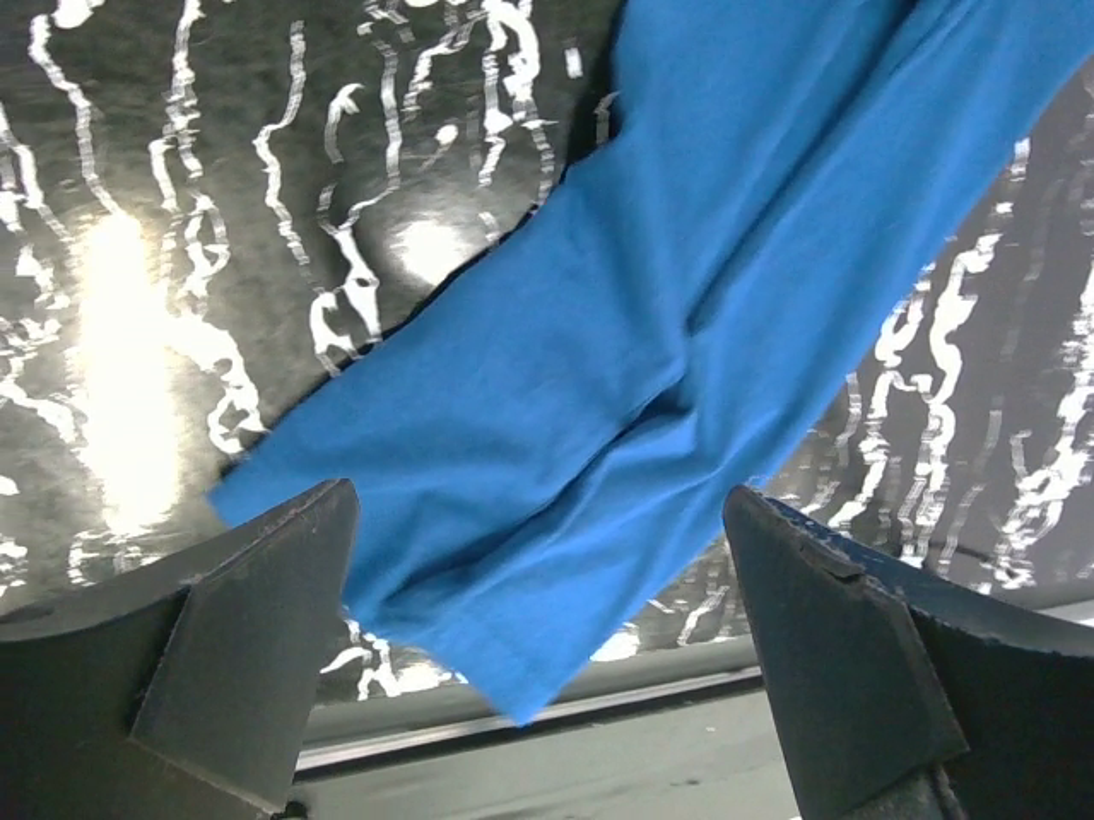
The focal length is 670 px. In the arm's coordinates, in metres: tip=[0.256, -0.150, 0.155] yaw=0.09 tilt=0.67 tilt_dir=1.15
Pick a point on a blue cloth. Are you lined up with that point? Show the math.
Blue cloth: pixel (544, 443)
Where the gripper would land if it went straight down: (421, 368)
Gap right in the picture: about 0.055 m
Gap up in the picture: about -0.039 m
Picture right, in the arm's axes = (cos(yaw), sin(yaw)) = (cos(0.09), sin(0.09)) = (0.996, 0.090)
Picture up, in the arm's axes = (-sin(yaw), cos(yaw)) = (-0.090, 0.996)
Move = gap right * picture right + gap up * picture up = 0.055 * (0.996, 0.090) + (-0.039) * (-0.090, 0.996) = (0.058, -0.034) m
New position = tip + move = (0.256, -0.150) + (0.058, -0.034) = (0.314, -0.184) m
Length of the move = sqrt(0.058^2 + (-0.034)^2) = 0.067 m
Lined up (within 0.02 m)? 0.067 >= 0.02, so no
